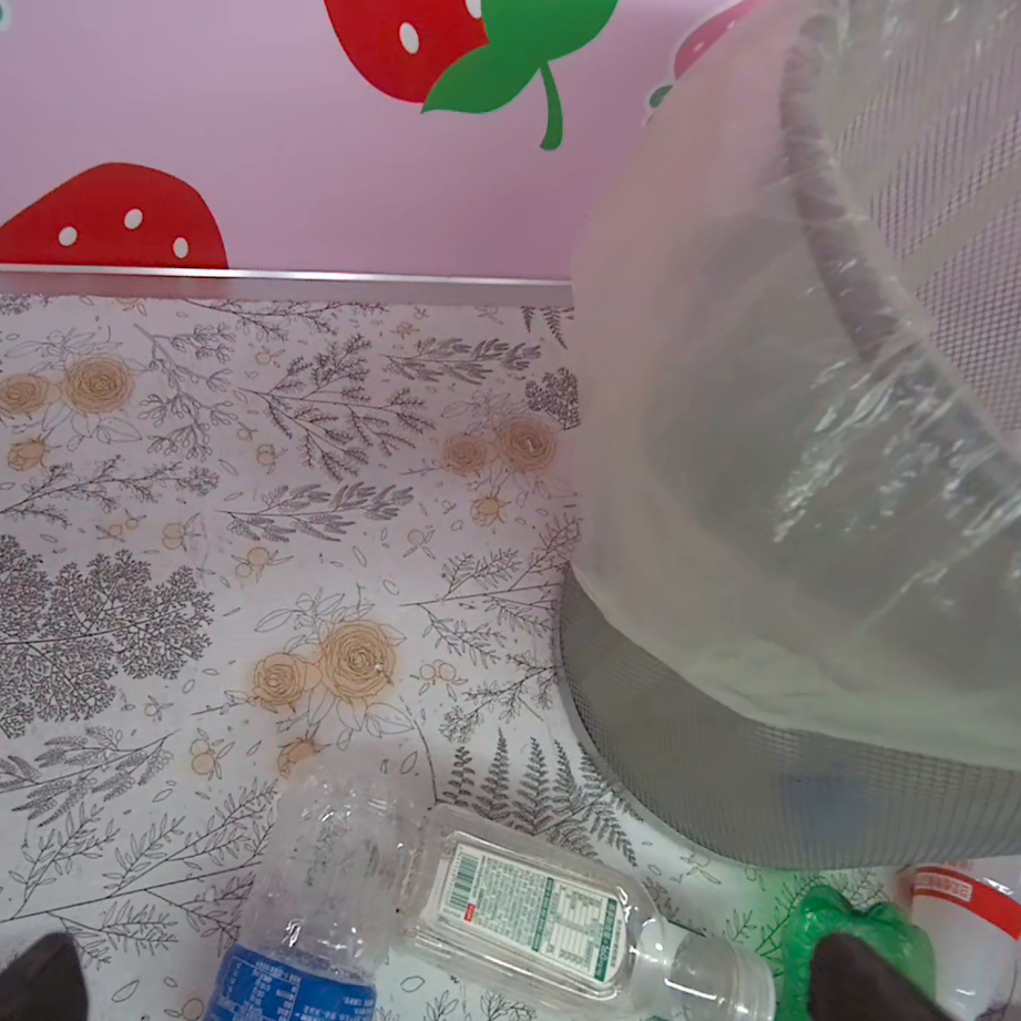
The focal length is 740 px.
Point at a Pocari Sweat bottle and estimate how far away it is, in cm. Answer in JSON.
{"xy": [289, 1017], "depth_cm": 27.0}
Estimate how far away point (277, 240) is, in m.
0.500
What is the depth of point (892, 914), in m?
0.345
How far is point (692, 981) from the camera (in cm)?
31.5
